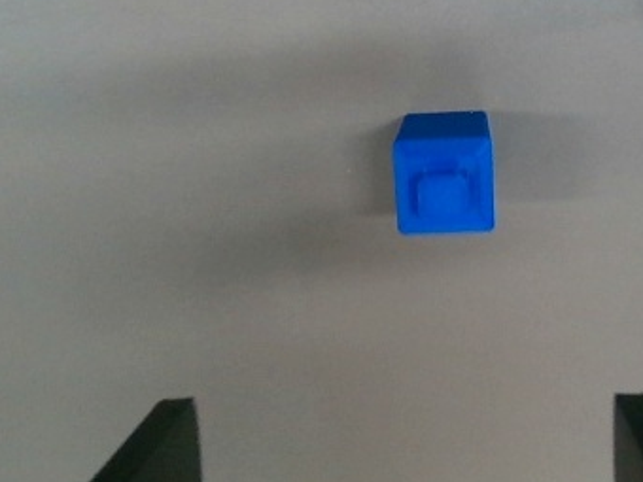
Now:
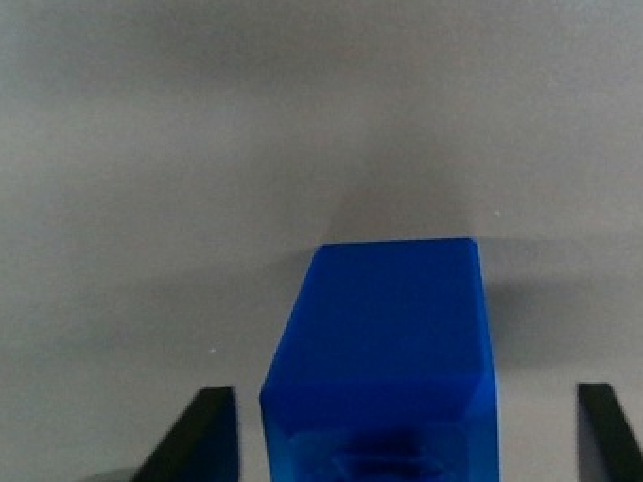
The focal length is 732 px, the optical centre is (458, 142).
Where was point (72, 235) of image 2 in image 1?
[282, 108]
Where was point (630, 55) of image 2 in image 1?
[563, 17]
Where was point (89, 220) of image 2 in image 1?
[292, 100]
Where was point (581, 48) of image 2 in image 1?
[538, 13]
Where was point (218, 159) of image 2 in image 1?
[358, 69]
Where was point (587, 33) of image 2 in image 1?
[541, 6]
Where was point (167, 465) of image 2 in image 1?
on the gripper
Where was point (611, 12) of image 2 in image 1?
out of view
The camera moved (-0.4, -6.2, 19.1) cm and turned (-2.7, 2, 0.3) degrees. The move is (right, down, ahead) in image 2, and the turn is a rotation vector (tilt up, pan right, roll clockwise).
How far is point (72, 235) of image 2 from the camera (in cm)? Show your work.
Same point in image 1: (282, 108)
Lens distortion: small
Without the rotation = (282, 108) rotated by (2.7, -2, -0.3) degrees = (254, 74)
Disparity in x = 254 − 72 = 182 px
Pixels from centre = 254 − 458 = -204 px
Depth = (focal length × move right − pixels from centre × move ahead) / disparity = (732 × (-0.4) − (-204) × 19.1) / 182 = (-292.8 − (-3896.4)) / 182 = 3603.6 / 182 = 19.8 cm
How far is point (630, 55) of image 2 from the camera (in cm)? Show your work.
Same point in image 1: (563, 17)
Lens distortion: small
Without the rotation = (563, 17) rotated by (2.7, -2, -0.3) degrees = (537, -19)
Disparity in x = 537 − 630 = -93 px
Pixels from centre = 537 − 458 = 79 px
Depth = (focal length × move right − pixels from centre × move ahead) / disparity = (732 × (-0.4) − 79 × 19.1) / (-93) = (-292.8 − 1508.9) / (-93) = -1801.7 / (-93) = 19.4 cm
